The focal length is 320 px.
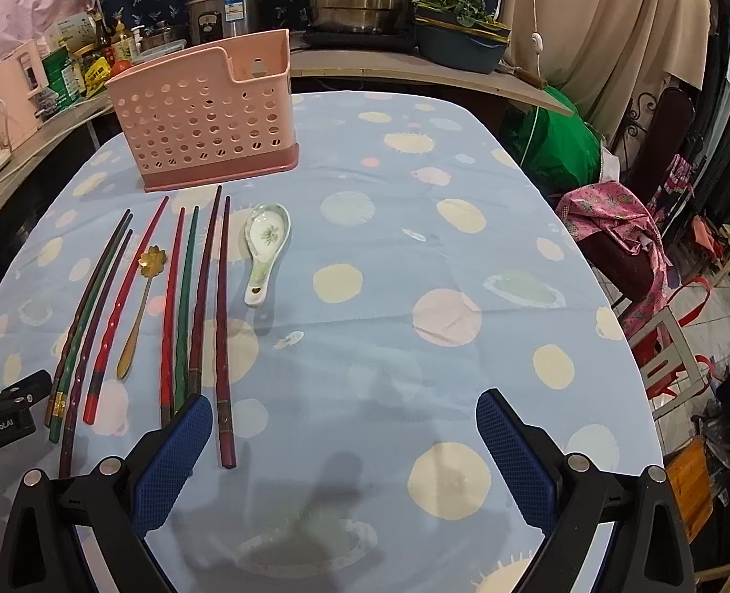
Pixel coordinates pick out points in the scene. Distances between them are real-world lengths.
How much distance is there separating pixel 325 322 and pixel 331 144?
241 millimetres

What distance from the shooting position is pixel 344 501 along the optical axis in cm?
14.4

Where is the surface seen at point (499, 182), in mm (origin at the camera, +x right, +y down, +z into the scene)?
(152, -128, 329)

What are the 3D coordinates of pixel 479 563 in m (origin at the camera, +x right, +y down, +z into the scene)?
(0.064, 0.141, 0.122)

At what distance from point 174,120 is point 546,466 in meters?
0.356

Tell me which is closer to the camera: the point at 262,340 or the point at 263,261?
the point at 262,340

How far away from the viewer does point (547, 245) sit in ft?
0.891

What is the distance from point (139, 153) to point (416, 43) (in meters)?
0.695

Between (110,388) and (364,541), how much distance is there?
0.623 ft

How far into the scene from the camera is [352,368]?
19.0cm

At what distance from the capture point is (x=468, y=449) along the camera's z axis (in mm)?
163

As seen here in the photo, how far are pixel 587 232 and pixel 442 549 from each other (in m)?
0.917

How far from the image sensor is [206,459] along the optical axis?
15.1cm

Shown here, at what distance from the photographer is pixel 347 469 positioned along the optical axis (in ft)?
0.509

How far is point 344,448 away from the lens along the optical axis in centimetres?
16.2

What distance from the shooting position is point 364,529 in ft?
0.445

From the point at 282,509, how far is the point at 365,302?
0.458 ft

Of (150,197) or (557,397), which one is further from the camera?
(150,197)

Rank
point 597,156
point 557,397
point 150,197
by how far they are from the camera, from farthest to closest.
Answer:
point 597,156 > point 150,197 > point 557,397

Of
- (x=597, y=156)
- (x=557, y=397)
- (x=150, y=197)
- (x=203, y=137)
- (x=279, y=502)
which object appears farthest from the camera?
(x=597, y=156)

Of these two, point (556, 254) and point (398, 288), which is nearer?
point (398, 288)

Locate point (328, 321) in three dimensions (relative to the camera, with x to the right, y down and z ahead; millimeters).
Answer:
(-24, 16, 210)

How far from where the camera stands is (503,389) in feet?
0.606
